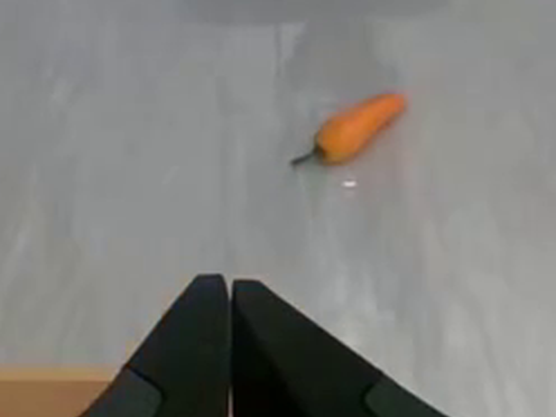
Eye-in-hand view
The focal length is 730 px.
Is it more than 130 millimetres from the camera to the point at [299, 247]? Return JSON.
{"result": true}
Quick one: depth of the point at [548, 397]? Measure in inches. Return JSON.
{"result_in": 10.0}
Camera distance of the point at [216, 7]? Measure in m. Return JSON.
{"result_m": 0.398}
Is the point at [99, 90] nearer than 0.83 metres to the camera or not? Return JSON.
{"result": true}
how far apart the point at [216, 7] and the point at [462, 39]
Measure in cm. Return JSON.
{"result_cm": 12.9}
